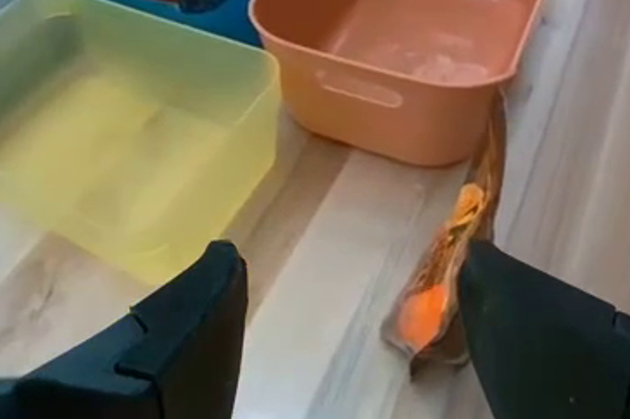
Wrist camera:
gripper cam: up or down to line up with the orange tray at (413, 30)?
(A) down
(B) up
(B)
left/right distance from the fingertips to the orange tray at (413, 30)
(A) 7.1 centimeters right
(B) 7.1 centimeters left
(A)
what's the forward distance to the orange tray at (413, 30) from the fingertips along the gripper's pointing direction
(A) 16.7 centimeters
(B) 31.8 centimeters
(B)
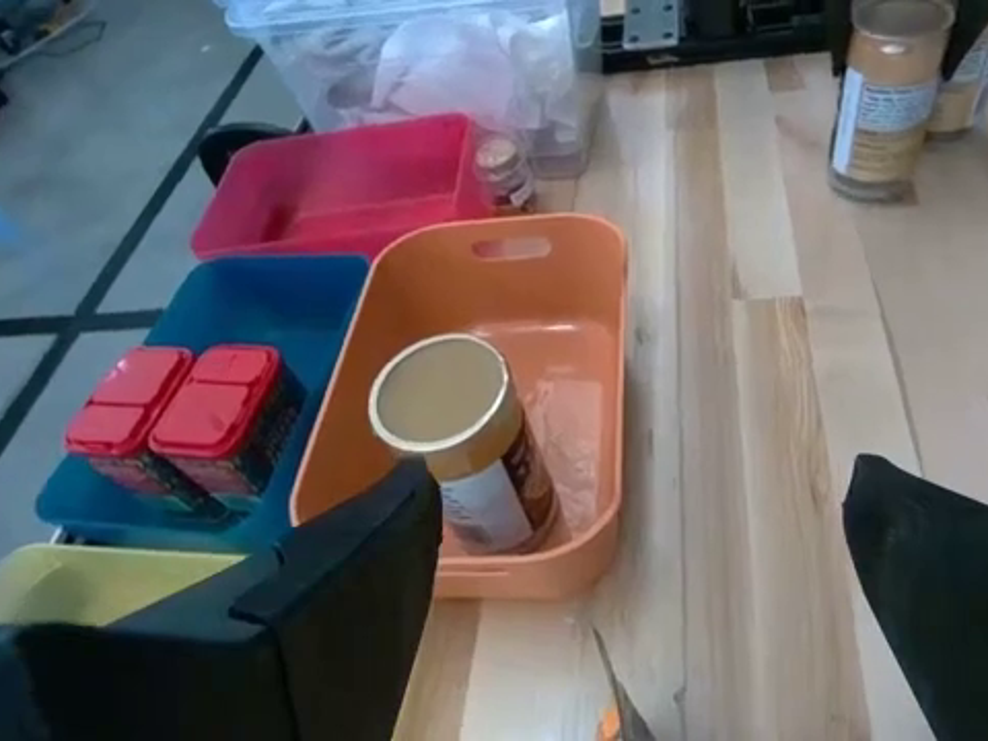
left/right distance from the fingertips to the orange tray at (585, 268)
0.8 centimeters left
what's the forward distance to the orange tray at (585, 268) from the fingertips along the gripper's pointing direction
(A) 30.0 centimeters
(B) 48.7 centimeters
(A)
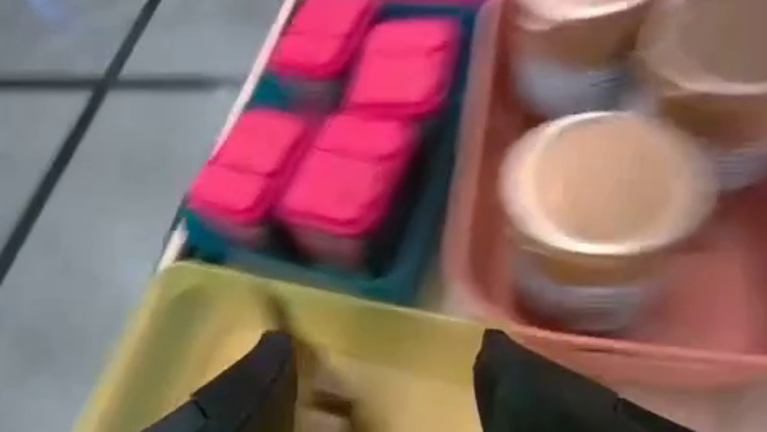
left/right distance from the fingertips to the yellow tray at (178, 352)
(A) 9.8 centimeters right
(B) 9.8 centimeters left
(B)
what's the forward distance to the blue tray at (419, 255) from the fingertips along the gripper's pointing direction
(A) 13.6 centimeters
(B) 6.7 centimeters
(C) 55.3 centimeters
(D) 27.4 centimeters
(A)
